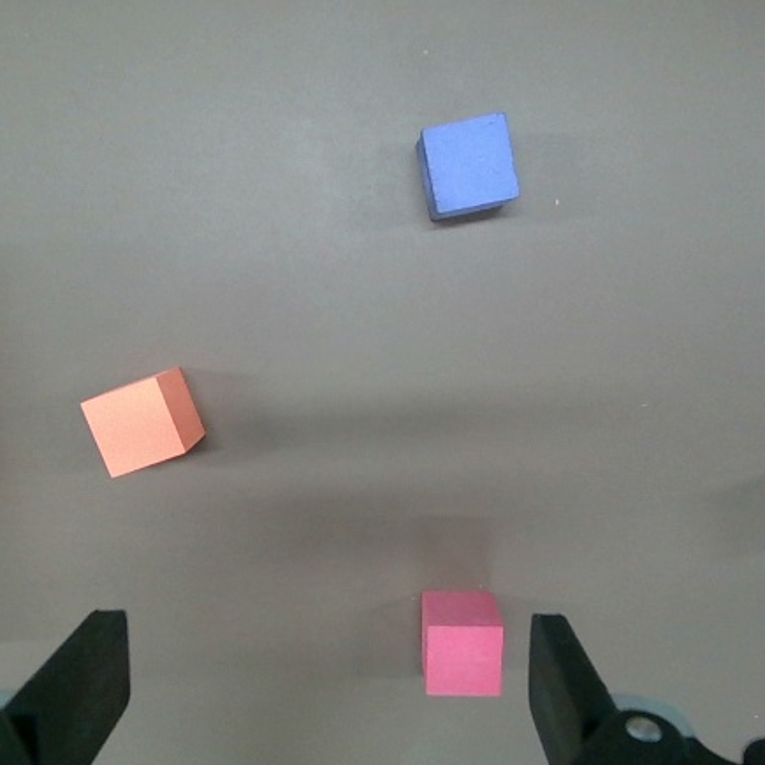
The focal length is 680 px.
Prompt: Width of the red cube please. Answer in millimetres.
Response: 62 millimeters

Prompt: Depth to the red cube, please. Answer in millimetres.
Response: 520 millimeters

